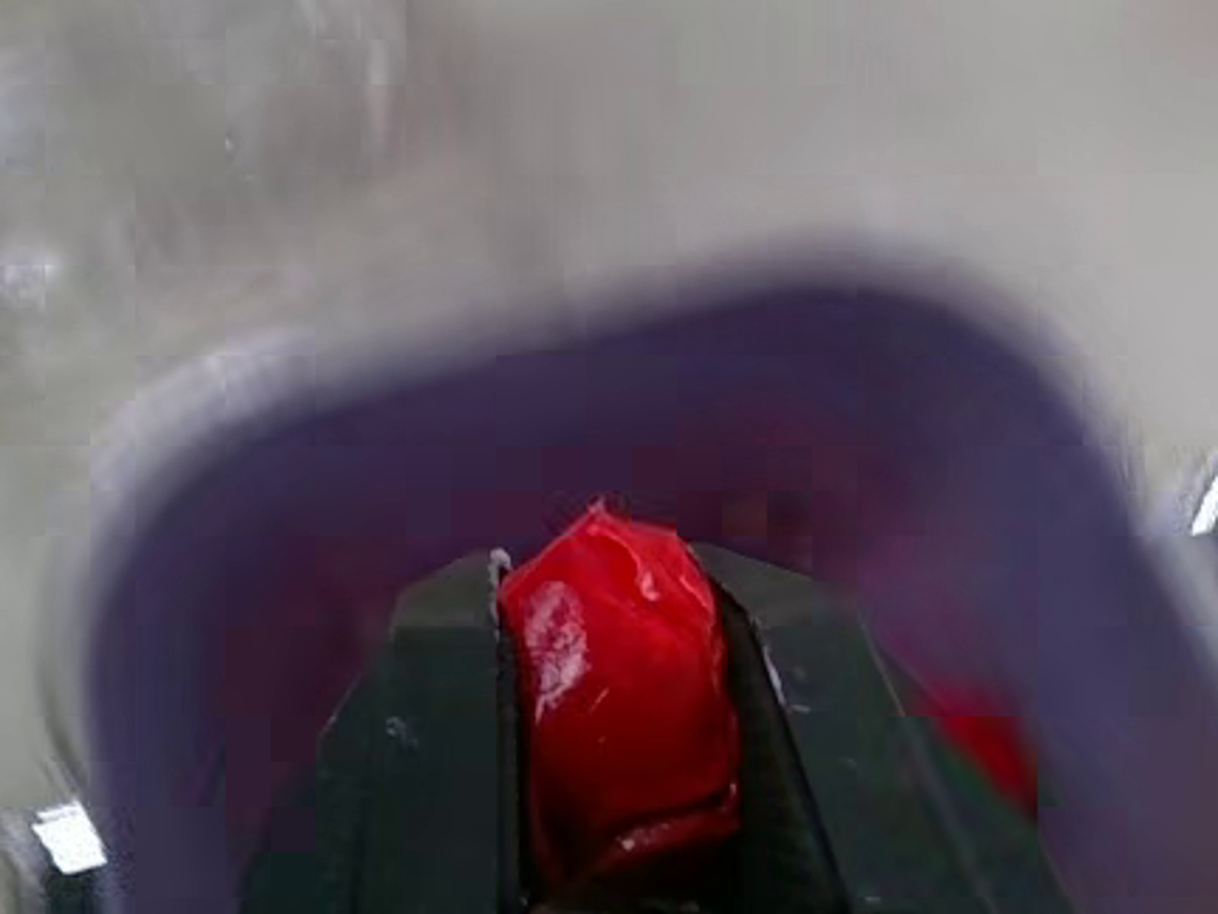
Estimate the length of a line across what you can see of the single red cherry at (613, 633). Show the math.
Real span ≈ 2.5 cm
Edge pixels: (595, 506), (646, 861)
Span in pixels = √((646 - 595)² + (861 - 506)²) = 359 px
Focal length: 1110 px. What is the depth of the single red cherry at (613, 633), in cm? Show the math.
Depth = focal length · real span / span in pixels = 1110 · 2.5 / 359 = 7.7 cm
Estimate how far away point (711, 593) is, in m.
0.078
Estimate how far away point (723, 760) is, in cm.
7.2
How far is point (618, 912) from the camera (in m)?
0.076
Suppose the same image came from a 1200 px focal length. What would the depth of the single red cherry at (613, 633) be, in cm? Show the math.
Depth = focal length · real span / span in pixels = 1200 · 2.5 / 359 = 8.4 cm
